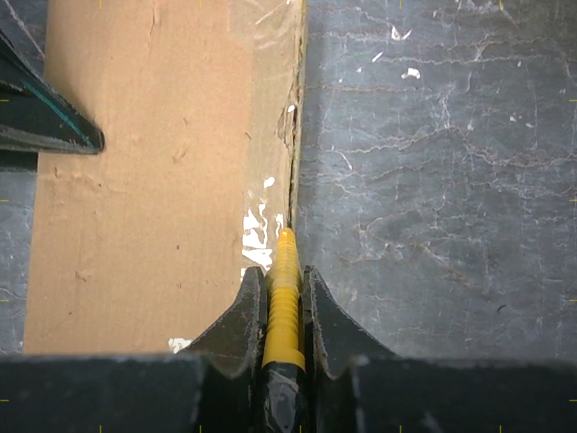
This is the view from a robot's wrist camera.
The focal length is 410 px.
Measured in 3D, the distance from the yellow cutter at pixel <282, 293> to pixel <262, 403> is 2 in.
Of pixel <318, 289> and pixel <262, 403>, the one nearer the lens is pixel <262, 403>.
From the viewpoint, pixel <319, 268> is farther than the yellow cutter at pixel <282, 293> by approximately 5 in.
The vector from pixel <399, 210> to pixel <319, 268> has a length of 2 in.
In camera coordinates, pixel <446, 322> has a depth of 9 in.
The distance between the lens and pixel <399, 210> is 9 in.
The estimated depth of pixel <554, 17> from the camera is 10 in.
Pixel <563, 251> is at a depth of 9 in.
